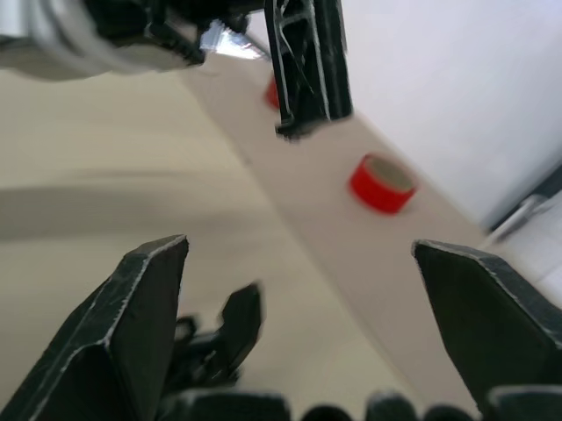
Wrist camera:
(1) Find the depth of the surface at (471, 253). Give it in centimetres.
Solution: Around 7.9 centimetres.
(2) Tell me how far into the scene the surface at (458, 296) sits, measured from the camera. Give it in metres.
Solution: Around 0.081 metres.
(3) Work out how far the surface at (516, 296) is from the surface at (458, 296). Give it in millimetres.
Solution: Around 17 millimetres.
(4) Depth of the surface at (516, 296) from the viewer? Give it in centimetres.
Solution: Around 6.5 centimetres.
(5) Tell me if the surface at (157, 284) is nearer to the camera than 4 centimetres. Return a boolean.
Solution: False
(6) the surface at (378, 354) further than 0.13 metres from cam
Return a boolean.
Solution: True
